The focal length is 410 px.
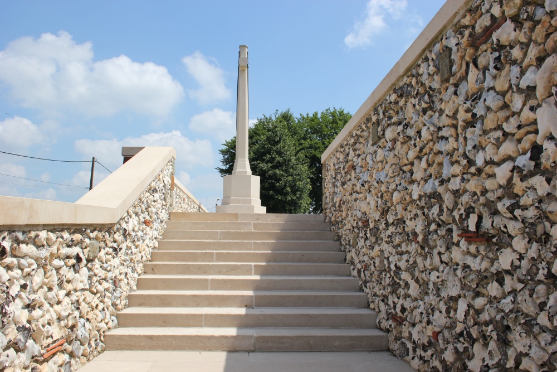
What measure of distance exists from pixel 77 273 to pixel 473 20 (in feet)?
9.68

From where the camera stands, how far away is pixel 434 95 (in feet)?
8.83

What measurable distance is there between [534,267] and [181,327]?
2.79 metres

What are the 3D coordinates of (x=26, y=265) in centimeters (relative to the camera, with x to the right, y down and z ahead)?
(-137, 43, 224)

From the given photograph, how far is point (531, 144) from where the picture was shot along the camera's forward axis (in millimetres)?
1766

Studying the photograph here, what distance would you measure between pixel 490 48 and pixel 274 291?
285 cm

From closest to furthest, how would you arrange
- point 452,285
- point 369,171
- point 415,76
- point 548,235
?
point 548,235
point 452,285
point 415,76
point 369,171

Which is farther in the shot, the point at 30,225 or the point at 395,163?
the point at 395,163

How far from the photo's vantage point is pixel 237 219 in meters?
5.81

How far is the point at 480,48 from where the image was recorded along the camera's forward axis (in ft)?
7.11

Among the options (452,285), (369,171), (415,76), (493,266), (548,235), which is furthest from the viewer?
(369,171)

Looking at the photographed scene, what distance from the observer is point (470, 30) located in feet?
7.45

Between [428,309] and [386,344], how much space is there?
0.86 m

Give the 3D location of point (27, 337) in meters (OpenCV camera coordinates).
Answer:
(-1.35, 0.81, 2.22)

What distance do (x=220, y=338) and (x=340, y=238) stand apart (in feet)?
6.96

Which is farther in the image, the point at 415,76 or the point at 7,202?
the point at 415,76

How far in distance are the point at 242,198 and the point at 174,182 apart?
206 centimetres

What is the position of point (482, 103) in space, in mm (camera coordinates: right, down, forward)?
(1045, -422, 2113)

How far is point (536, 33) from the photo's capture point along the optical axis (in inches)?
68.0

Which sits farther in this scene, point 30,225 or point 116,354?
point 116,354

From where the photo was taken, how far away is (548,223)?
5.43ft

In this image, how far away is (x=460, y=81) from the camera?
7.78 feet

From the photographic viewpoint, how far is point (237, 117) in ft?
27.9
